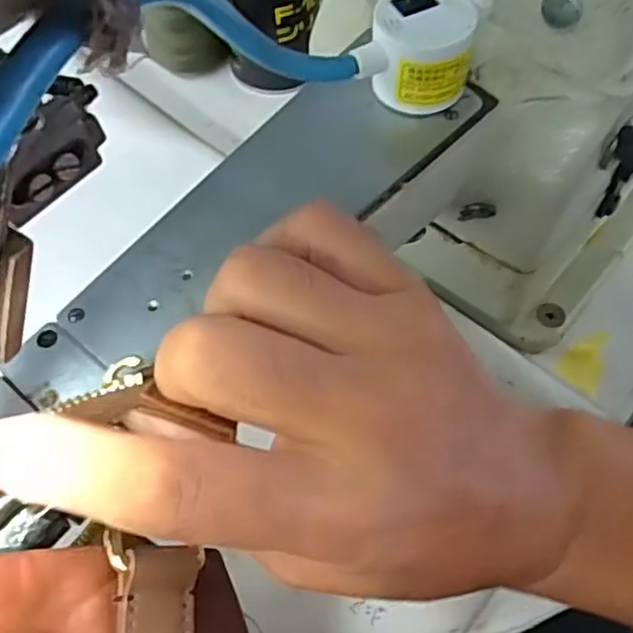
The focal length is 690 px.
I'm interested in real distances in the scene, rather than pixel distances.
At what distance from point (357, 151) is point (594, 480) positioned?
0.451 feet

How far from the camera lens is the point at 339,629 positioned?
0.956ft

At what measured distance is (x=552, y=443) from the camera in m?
0.207

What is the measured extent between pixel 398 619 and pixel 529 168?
0.197 m

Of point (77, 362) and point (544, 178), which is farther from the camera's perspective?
point (544, 178)

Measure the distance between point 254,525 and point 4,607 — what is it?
72 millimetres

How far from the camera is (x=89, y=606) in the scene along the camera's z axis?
177mm

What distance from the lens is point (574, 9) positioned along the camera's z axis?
9.76 inches

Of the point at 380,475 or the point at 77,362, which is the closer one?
the point at 380,475

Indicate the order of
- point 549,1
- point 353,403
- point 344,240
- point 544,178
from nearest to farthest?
point 353,403 → point 344,240 → point 549,1 → point 544,178

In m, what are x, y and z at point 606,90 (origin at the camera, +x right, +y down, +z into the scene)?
(0.110, -0.085, 0.260)

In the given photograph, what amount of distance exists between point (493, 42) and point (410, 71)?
0.173 ft

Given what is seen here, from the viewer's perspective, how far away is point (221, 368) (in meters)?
0.150

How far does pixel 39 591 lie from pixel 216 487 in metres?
0.069

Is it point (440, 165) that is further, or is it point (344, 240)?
point (440, 165)

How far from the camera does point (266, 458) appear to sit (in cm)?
14.5

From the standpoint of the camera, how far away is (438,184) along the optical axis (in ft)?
0.851

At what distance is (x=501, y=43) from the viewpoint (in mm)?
271

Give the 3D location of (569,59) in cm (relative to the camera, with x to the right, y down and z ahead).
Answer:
(9.6, -9.7, 26.0)

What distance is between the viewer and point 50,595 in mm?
173

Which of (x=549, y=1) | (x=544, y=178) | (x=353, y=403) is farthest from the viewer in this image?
(x=544, y=178)

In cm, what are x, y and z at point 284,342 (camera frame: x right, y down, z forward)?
(-0.8, 0.6, 16.2)

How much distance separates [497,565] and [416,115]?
16.3cm
